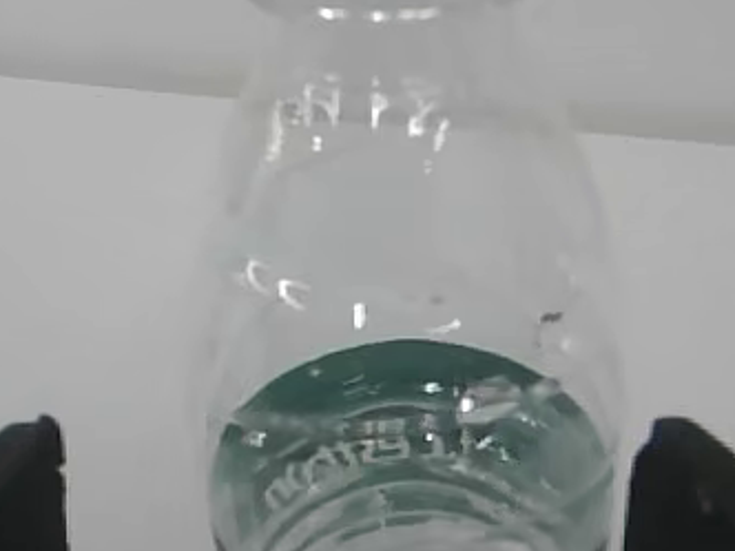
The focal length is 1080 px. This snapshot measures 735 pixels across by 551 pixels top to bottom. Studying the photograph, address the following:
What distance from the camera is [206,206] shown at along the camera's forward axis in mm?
397

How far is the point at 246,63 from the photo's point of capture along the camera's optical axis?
0.484 m

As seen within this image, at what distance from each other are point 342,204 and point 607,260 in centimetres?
9.8

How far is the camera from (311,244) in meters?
0.372

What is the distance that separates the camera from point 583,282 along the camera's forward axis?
13.59 inches

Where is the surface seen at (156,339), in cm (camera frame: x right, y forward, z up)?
(-6.4, 33.0, -1.9)

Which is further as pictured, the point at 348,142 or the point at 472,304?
the point at 348,142

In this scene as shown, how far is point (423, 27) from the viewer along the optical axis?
1.468 feet

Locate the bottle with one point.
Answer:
[401, 410]

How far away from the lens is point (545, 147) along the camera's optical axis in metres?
0.424

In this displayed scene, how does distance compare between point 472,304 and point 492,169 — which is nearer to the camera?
point 472,304

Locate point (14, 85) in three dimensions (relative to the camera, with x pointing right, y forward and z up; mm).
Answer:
(-164, 499, 88)

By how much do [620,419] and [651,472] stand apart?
0.598ft

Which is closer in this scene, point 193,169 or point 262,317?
point 262,317

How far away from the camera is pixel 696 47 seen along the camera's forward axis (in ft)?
1.368

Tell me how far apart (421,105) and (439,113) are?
10 mm

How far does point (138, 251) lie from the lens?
374mm

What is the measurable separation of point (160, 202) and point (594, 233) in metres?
0.158
